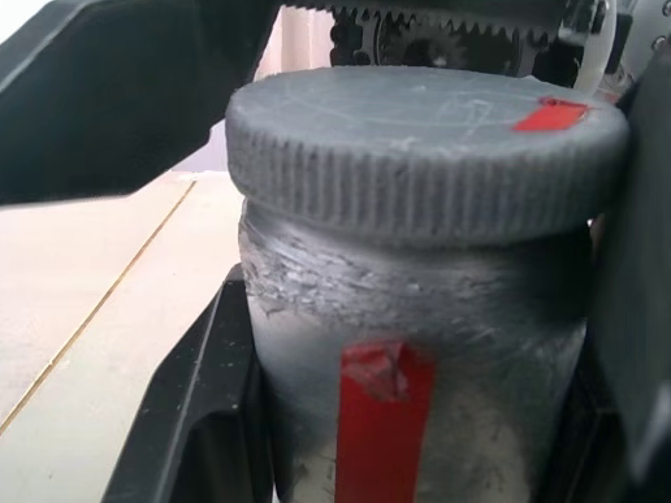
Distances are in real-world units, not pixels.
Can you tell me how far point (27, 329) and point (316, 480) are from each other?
0.372 metres

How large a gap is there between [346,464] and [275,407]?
0.011 metres

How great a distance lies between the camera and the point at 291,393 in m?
0.062

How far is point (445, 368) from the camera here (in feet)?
0.182

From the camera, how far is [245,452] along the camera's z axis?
0.060 meters

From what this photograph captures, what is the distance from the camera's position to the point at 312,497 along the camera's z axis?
0.068 m

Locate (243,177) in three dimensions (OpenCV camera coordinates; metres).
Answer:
(-0.010, -0.008, 0.055)

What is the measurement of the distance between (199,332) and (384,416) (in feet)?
0.088

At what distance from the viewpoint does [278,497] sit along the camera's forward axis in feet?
0.238

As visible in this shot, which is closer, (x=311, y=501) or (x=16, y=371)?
(x=311, y=501)

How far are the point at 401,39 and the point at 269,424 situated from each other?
72mm

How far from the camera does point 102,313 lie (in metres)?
0.386

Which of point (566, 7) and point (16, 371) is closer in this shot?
point (566, 7)

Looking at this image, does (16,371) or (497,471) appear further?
(16,371)

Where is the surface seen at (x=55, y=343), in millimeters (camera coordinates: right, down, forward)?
(-193, 64, 352)

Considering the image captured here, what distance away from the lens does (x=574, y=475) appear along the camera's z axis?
6.3 centimetres

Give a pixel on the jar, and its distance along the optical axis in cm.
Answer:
(420, 351), 5.5 cm

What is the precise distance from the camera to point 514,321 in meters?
0.055
